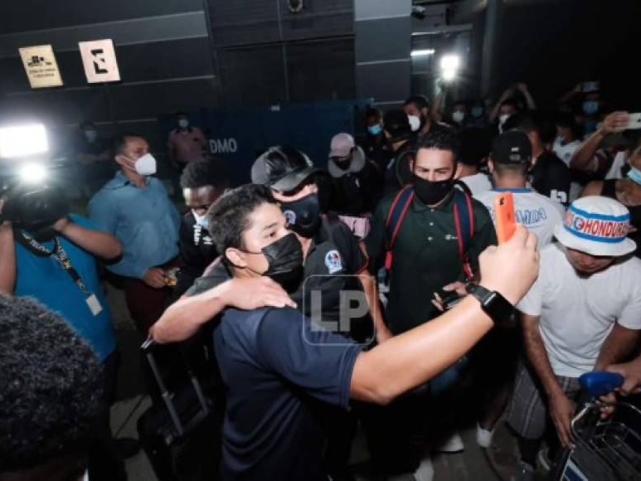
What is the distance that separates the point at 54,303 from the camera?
7.63 ft

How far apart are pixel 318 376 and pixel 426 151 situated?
7.04ft

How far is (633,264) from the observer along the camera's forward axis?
85.6 inches

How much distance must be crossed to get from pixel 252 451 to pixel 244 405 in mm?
237

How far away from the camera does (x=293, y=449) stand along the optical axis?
1634mm

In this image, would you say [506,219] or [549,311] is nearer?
[506,219]

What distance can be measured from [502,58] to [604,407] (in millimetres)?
14871

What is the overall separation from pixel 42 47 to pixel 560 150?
47.0ft

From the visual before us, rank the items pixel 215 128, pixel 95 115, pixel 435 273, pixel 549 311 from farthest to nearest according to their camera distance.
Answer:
pixel 95 115, pixel 215 128, pixel 435 273, pixel 549 311

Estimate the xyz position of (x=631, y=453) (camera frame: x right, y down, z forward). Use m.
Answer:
(1.49, 1.02, 1.81)

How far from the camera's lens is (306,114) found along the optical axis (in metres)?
8.98

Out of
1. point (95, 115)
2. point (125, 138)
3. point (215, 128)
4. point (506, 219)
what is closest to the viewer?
point (506, 219)

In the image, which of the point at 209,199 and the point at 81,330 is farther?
the point at 209,199

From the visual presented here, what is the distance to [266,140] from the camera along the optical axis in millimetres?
9416

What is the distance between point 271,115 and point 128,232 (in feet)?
21.5

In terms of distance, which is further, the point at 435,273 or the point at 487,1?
the point at 487,1

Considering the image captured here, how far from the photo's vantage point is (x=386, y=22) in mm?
10108

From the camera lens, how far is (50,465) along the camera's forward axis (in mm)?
661

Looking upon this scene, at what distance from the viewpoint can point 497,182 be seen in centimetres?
317

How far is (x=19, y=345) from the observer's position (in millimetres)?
626

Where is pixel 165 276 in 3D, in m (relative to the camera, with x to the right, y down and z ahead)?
(-1.43, 0.33, 3.50)

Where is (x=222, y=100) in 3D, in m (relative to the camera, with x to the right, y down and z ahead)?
(-2.99, -4.27, 11.61)

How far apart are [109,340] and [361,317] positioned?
1.78 meters
